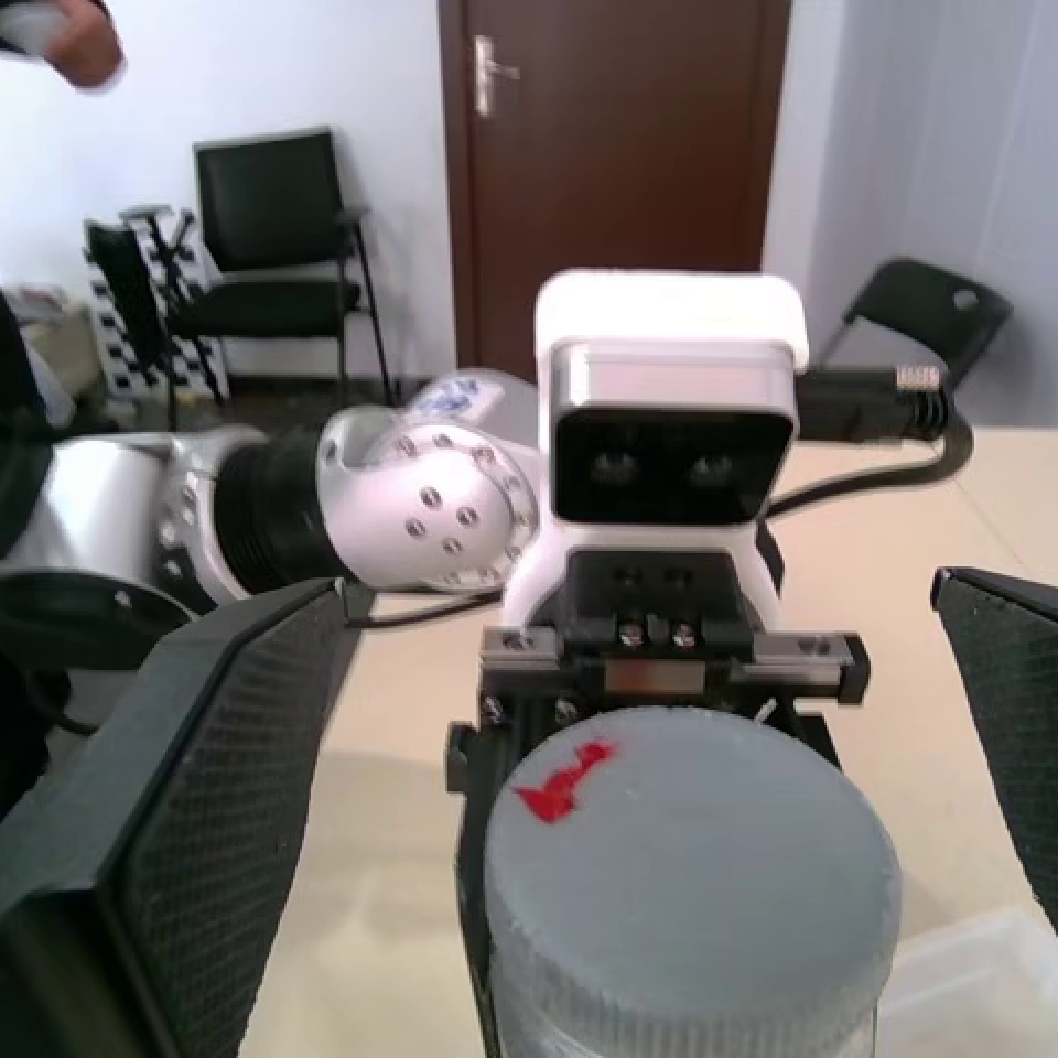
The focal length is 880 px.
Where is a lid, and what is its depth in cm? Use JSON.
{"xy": [688, 862], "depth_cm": 9.6}
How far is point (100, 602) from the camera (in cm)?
27.5
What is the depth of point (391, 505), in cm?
25.9
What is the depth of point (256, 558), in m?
0.277
